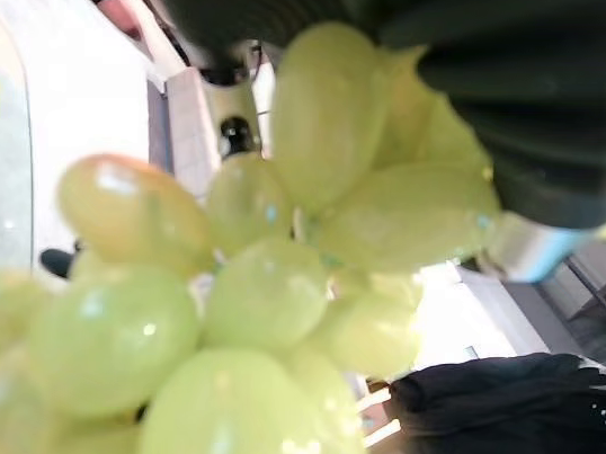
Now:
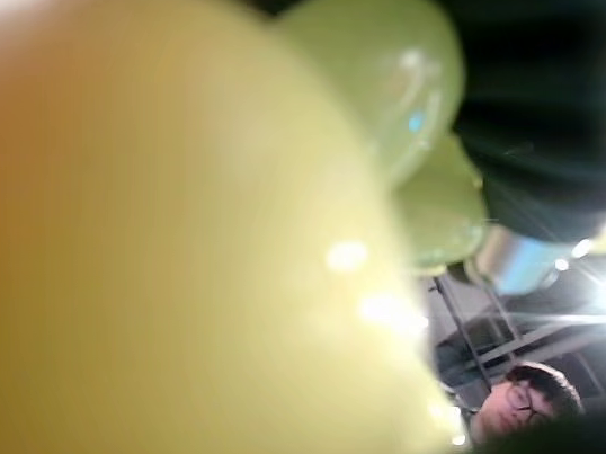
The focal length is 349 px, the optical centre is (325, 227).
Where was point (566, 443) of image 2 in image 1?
on the gripper
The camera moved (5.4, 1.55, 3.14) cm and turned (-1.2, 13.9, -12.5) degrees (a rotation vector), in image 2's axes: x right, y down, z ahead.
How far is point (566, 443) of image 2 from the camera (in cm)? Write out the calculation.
In image 1: it moves with the camera, so can't triangulate
Estimated depth ≈ 5.8 cm
